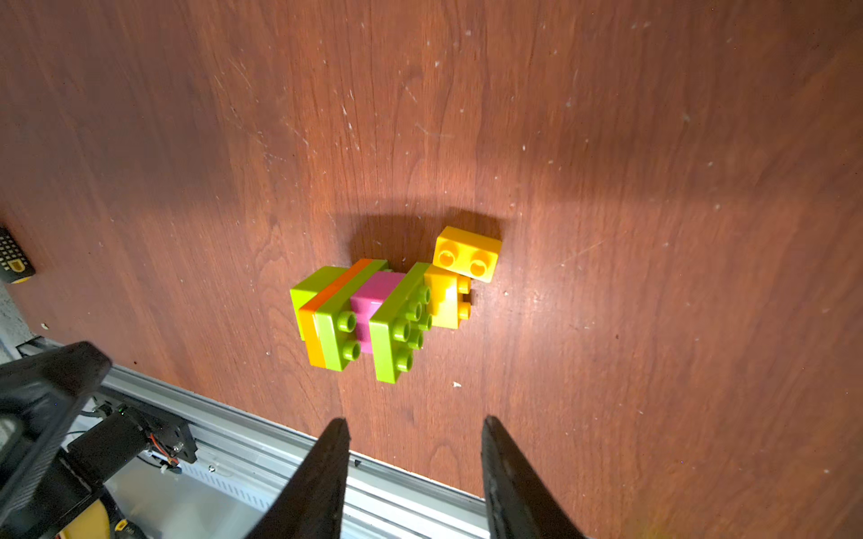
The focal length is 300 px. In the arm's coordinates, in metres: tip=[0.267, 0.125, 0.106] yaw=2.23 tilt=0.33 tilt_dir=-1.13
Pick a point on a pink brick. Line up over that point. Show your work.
Pink brick: pixel (373, 299)
Spot straight below the gripper: (469, 297)
Error right in the image ≈ -0.043 m
Error up in the image ≈ 0.009 m
Image right, in the arm's axes = (cos(yaw), sin(yaw)) = (cos(2.23), sin(2.23)) = (-0.612, 0.790)
Image up, in the arm's axes = (-sin(yaw), cos(yaw)) = (-0.790, -0.612)
Move = error right * image right + error up * image up = -0.043 * (-0.612, 0.790) + 0.009 * (-0.790, -0.612) = (0.019, -0.039) m
Target = tip + move = (0.267, 0.125) + (0.019, -0.039) = (0.286, 0.086) m
Distance to move = sqrt(0.019^2 + (-0.039)^2) = 0.043 m
Lined up already (within 0.02 m)? 0.043 >= 0.02, so no
